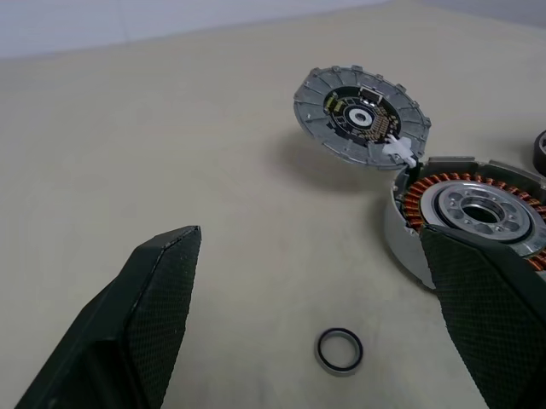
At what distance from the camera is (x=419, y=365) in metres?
0.132

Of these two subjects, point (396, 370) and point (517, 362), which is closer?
point (517, 362)

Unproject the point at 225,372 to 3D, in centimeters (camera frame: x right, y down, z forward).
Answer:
(-1.9, 6.6, 13.2)

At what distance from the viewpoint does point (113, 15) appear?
45.3cm

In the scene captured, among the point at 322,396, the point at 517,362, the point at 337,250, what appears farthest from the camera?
the point at 337,250

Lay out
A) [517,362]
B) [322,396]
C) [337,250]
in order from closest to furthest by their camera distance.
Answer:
1. [517,362]
2. [322,396]
3. [337,250]

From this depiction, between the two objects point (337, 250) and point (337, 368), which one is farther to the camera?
point (337, 250)

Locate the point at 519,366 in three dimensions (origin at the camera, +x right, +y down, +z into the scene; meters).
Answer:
(0.046, 0.030, 0.062)

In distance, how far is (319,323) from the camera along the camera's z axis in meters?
0.148

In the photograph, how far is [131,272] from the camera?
0.069 m

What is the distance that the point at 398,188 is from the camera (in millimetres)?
183

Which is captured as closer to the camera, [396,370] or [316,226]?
[396,370]

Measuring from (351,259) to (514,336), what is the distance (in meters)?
0.112

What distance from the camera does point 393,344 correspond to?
14.0cm

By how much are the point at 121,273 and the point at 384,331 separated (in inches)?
4.56

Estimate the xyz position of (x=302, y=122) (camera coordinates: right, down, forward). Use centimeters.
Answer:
(1.7, -4.9, 19.6)

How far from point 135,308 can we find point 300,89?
17.9 cm

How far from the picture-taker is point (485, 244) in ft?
0.250

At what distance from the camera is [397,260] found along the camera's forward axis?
0.570 feet

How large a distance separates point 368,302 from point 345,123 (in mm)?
106

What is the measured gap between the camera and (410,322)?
14.7 cm

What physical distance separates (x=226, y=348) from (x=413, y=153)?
0.474 feet

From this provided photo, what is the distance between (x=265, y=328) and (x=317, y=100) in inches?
5.39
